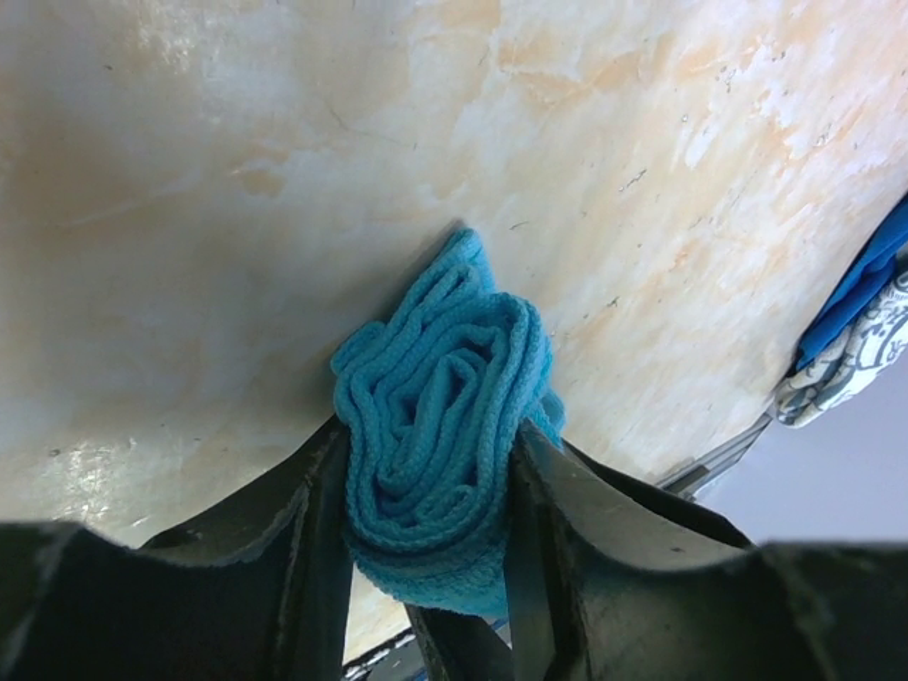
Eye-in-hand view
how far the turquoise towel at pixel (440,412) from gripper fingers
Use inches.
~0.8 inches
